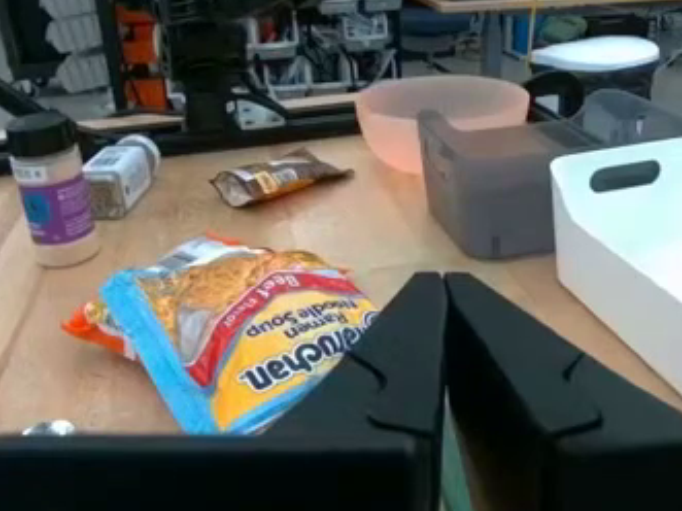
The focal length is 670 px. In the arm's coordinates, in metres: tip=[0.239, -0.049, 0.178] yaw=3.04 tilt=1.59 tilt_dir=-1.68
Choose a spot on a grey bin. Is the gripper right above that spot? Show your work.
Grey bin: at (483, 165)
Where the gripper would land: below the picture
Error right in the picture: about 0.061 m
Error up in the picture: about 0.346 m
Picture right, in the arm's axes = (cos(yaw), sin(yaw)) = (cos(3.04), sin(3.04)) = (-0.995, 0.101)
Picture up, in the arm's axes = (-sin(yaw), cos(yaw)) = (-0.101, -0.995)
Move = error right * picture right + error up * picture up = 0.061 * (-0.995, 0.101) + 0.346 * (-0.101, -0.995) = (-0.096, -0.338) m
Target = tip + move = (0.239, -0.049) + (-0.096, -0.338) = (0.143, -0.387) m
Distance to move = sqrt((-0.096)^2 + (-0.338)^2) = 0.351 m
Lined up (within 0.02 m)? 0.351 >= 0.02, so no
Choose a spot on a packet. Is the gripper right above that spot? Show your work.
Packet: at (240, 316)
Where the gripper would land: below the picture
Error right in the picture: about -0.083 m
Error up in the picture: about 0.196 m
Picture right, in the arm's axes = (cos(yaw), sin(yaw)) = (cos(3.04), sin(3.04)) = (-0.995, 0.101)
Picture up, in the arm's axes = (-sin(yaw), cos(yaw)) = (-0.101, -0.995)
Move = error right * picture right + error up * picture up = -0.083 * (-0.995, 0.101) + 0.196 * (-0.101, -0.995) = (0.063, -0.203) m
Target = tip + move = (0.239, -0.049) + (0.063, -0.203) = (0.302, -0.252) m
Distance to move = sqrt(0.063^2 + (-0.203)^2) = 0.213 m
Lined up (within 0.02 m)? 0.213 >= 0.02, so no
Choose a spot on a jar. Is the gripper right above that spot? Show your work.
Jar: at (38, 134)
Where the gripper would land: below the picture
Error right in the picture: about -0.250 m
Error up in the picture: about 0.355 m
Picture right, in the arm's axes = (cos(yaw), sin(yaw)) = (cos(3.04), sin(3.04)) = (-0.995, 0.101)
Picture up, in the arm's axes = (-sin(yaw), cos(yaw)) = (-0.101, -0.995)
Move = error right * picture right + error up * picture up = -0.250 * (-0.995, 0.101) + 0.355 * (-0.101, -0.995) = (0.213, -0.378) m
Target = tip + move = (0.239, -0.049) + (0.213, -0.378) = (0.452, -0.427) m
Distance to move = sqrt(0.213^2 + (-0.378)^2) = 0.434 m
Lined up (within 0.02 m)? 0.434 >= 0.02, so no
